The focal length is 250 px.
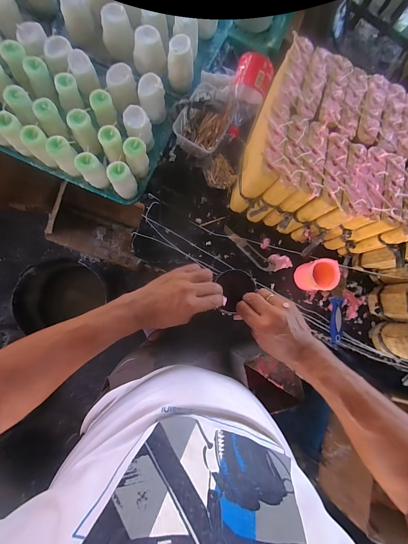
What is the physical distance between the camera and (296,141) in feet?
1.690

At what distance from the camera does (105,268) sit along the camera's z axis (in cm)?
140.3

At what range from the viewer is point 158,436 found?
0.252m

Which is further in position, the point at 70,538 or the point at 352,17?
the point at 352,17

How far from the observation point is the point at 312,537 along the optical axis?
0.640 ft

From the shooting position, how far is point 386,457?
0.324 metres

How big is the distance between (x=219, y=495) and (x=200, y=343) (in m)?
1.166

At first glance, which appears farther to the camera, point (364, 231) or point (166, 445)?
point (364, 231)

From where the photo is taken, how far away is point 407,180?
54.3 cm

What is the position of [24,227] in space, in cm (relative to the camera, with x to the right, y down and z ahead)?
(-91.4, -22.5, 129.6)

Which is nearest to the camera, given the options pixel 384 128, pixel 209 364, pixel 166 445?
pixel 166 445

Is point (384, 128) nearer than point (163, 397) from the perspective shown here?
No

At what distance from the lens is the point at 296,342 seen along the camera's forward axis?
38.7cm

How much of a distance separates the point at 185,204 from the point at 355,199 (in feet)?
1.295

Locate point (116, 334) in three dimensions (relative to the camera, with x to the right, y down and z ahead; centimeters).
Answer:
(-12.6, 9.0, 36.7)

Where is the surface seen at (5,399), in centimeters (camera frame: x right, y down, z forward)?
(-22.7, 14.5, 29.1)

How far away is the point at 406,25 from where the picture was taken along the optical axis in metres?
1.815

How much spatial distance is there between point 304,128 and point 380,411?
516mm

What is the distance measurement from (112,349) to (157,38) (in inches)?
47.10

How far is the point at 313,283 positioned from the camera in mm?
630

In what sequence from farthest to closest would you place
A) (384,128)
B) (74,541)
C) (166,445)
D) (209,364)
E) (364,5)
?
(364,5), (209,364), (384,128), (166,445), (74,541)

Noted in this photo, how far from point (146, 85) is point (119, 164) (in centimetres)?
22.6

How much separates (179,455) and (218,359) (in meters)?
1.152
